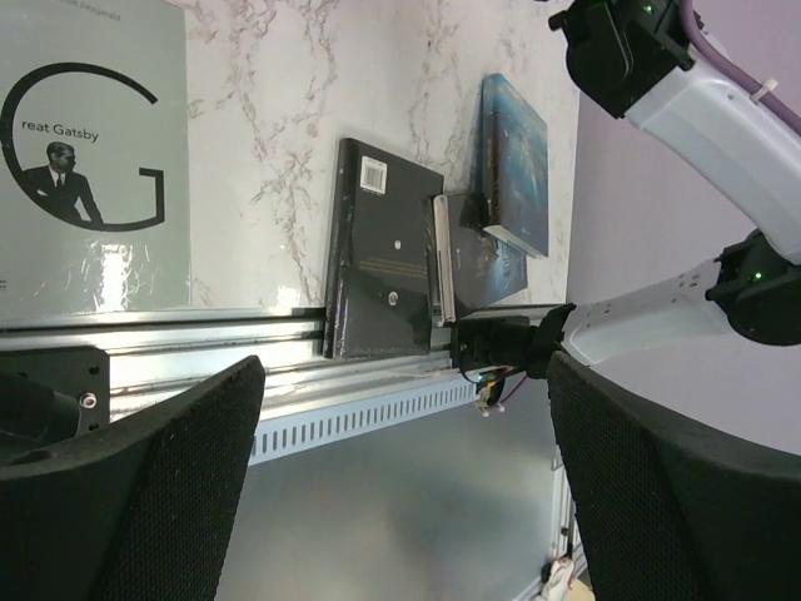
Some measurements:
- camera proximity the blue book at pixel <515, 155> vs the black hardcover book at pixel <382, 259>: black hardcover book
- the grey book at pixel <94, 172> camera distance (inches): 12.4
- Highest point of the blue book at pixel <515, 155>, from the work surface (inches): 2.5
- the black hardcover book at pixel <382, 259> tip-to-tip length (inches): 8.4
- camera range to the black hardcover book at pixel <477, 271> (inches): 24.8
